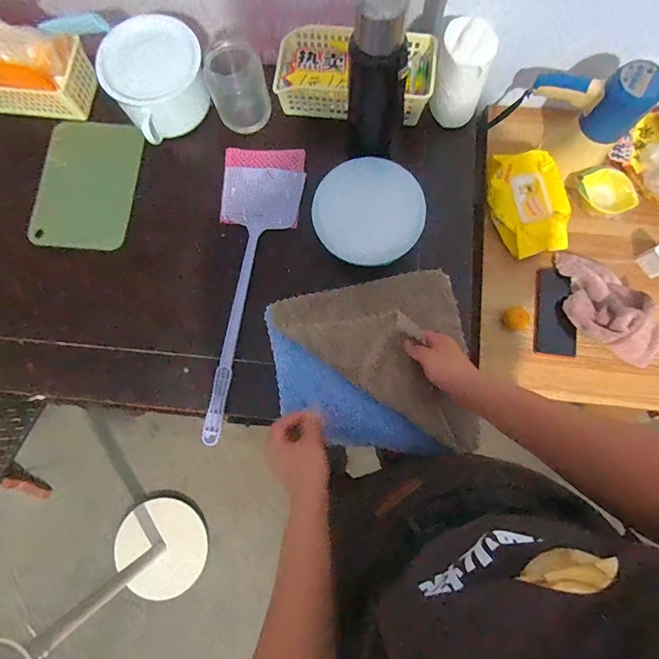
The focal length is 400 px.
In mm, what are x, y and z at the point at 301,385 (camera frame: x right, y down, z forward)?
(-45, 89, 638)

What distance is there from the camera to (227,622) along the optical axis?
4.442 ft

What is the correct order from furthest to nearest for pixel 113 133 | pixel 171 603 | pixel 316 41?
pixel 171 603
pixel 113 133
pixel 316 41

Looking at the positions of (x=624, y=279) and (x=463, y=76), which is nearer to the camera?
(x=463, y=76)

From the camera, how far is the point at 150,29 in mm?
677

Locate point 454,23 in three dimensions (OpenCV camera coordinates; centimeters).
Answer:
(19.4, -47.4, 62.2)

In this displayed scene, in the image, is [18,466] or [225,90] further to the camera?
[18,466]

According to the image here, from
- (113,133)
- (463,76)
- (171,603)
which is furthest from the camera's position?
(171,603)

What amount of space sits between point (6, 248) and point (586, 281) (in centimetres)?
106.0

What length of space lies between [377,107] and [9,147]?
2.374 feet

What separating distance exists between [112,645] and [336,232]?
5.243ft

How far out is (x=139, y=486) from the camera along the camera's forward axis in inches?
58.60

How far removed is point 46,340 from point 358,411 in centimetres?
57.4

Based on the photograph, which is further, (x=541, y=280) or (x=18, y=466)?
(x=18, y=466)

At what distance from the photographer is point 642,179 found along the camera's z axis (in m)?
0.774

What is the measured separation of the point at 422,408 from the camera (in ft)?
1.973

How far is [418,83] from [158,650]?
1793 millimetres

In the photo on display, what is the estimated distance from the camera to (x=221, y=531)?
1.435m

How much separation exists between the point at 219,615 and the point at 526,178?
1.582 m

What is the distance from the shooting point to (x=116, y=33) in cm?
67.1

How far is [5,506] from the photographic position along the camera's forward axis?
135.2 cm

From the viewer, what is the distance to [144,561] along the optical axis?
135.7 centimetres

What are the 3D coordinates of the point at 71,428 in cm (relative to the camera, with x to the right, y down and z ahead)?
(-98.2, 37.8, 152.9)
